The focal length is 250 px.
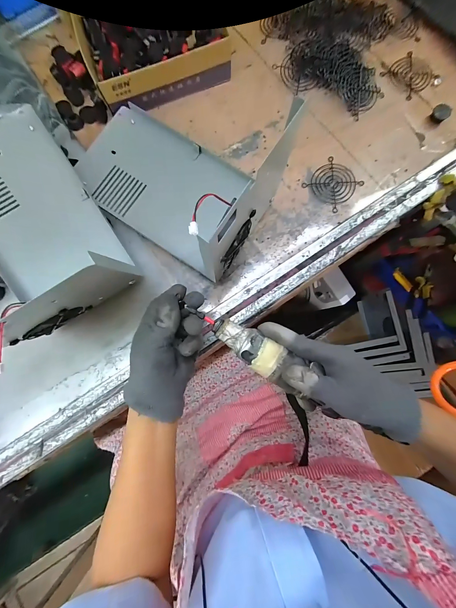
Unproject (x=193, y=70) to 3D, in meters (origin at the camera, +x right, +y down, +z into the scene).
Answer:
(-0.052, -0.356, 0.383)

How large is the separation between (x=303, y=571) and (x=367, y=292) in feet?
2.473

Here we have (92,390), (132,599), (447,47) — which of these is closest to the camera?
(132,599)

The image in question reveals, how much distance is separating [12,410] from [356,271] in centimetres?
85.3

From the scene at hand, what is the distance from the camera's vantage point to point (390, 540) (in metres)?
0.160

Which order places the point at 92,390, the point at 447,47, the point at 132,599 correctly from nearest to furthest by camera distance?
the point at 132,599, the point at 92,390, the point at 447,47

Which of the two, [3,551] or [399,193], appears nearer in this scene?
[399,193]

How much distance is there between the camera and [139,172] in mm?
373

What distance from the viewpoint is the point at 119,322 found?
0.362 m

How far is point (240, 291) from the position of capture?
14.19 inches

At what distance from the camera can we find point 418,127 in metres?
0.383

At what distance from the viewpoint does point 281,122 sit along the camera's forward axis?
399 millimetres

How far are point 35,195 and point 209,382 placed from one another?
380mm

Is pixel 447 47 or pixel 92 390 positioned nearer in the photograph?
pixel 92 390

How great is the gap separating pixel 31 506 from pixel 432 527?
1.474 meters

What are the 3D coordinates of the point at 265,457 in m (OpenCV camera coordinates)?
(0.049, 0.204, 0.334)

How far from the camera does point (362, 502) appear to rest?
18.9cm

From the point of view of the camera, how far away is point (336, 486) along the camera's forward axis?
0.210m

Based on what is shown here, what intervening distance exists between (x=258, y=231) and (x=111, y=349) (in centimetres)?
27.4

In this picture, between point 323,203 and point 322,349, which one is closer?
point 322,349

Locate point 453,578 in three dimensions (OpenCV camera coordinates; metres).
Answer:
(0.123, 0.150, 0.137)

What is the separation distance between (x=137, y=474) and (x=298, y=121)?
0.529 m

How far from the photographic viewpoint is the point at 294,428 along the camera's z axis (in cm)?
36.7
